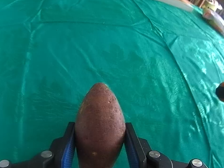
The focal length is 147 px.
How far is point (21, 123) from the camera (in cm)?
13.2
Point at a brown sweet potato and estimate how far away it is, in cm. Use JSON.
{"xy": [100, 133], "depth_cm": 9.2}
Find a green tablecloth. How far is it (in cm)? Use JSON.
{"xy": [77, 46], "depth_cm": 20.3}
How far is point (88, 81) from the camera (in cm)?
17.4
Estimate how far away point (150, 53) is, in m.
0.228
